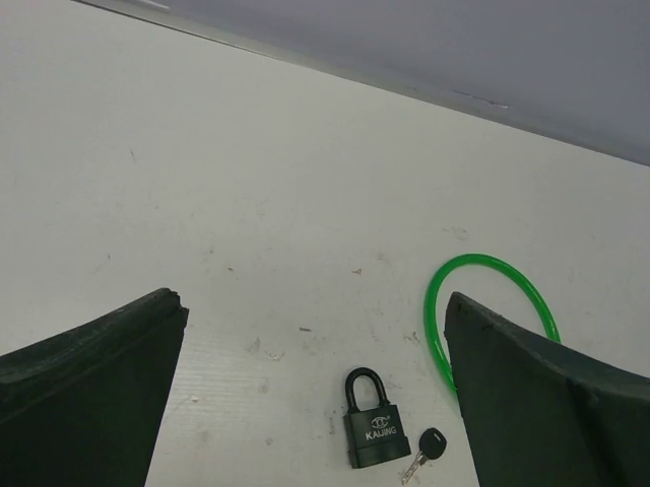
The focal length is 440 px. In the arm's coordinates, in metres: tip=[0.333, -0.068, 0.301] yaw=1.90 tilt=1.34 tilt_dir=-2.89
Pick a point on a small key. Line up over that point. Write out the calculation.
Small key: at (431, 443)
Where the gripper would land: (215, 396)
Error right in the picture ≈ 0.218 m
Error up in the picture ≈ -0.035 m
Picture right, in the arm's axes = (cos(yaw), sin(yaw)) = (cos(1.90), sin(1.90)) = (-0.323, 0.946)
Picture up, in the arm's axes = (-sin(yaw), cos(yaw)) = (-0.946, -0.323)
Move = error right · picture right + error up · picture up = 0.218 · (-0.323, 0.946) + (-0.035) · (-0.946, -0.323) = (-0.037, 0.218) m
New position = tip + move = (0.333, -0.068) + (-0.037, 0.218) = (0.296, 0.150) m
Distance to move = √((-0.037)² + 0.218²) = 0.221 m
Lined up before moving (within 0.02 m)? 0.221 ≥ 0.02, so no
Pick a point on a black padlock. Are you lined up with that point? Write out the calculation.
Black padlock: at (377, 438)
Where the gripper would land: (215, 396)
Error right in the picture ≈ 0.148 m
Error up in the picture ≈ -0.033 m
Picture right, in the arm's axes = (cos(yaw), sin(yaw)) = (cos(1.90), sin(1.90)) = (-0.323, 0.946)
Picture up, in the arm's axes = (-sin(yaw), cos(yaw)) = (-0.946, -0.323)
Move = error right · picture right + error up · picture up = 0.148 · (-0.323, 0.946) + (-0.033) · (-0.946, -0.323) = (-0.017, 0.151) m
New position = tip + move = (0.333, -0.068) + (-0.017, 0.151) = (0.316, 0.083) m
Distance to move = √((-0.017)² + 0.151²) = 0.152 m
Lined up (within 0.02 m)? 0.152 ≥ 0.02, so no
